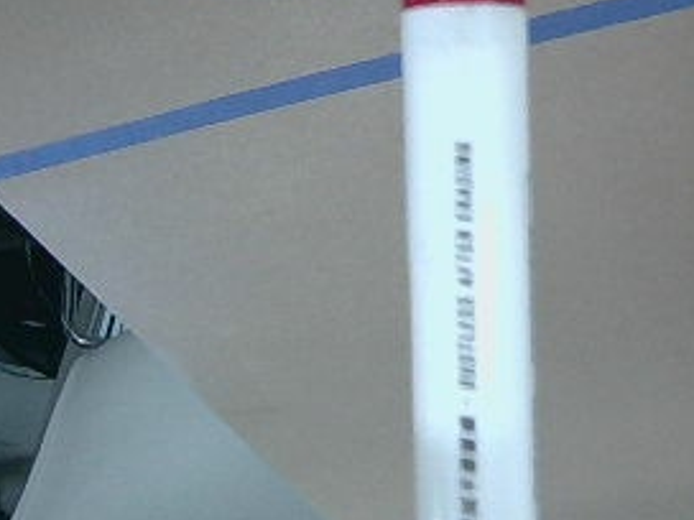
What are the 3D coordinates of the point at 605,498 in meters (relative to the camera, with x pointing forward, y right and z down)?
(0.591, 0.127, 0.117)

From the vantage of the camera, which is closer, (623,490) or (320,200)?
(320,200)

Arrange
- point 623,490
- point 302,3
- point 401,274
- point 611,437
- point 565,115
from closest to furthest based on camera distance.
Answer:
point 302,3 → point 565,115 → point 401,274 → point 611,437 → point 623,490

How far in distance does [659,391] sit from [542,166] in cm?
15.5

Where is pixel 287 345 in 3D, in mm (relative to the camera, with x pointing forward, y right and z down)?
(499, -25, 35)

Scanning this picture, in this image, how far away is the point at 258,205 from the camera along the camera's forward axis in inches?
16.76

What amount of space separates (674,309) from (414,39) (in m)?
0.352

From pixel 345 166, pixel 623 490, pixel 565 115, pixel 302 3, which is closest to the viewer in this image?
pixel 302 3

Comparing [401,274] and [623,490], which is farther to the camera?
[623,490]

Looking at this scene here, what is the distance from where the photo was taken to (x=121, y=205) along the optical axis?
434 mm

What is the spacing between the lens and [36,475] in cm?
115.6

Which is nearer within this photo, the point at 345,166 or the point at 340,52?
the point at 340,52

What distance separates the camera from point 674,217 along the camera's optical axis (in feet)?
1.347

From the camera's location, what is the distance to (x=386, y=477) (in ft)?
1.930

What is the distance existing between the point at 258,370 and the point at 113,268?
0.086 meters

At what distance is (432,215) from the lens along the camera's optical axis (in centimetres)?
13.0

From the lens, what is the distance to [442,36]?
4.96 inches

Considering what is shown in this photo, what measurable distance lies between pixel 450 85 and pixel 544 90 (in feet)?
0.815

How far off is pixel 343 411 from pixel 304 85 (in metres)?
0.207

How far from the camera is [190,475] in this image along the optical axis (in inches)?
40.94

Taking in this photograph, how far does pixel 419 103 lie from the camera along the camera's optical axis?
0.129 metres

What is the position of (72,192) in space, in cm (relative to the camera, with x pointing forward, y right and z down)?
(43.1, -9.9, -2.5)

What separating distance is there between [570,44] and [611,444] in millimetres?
254
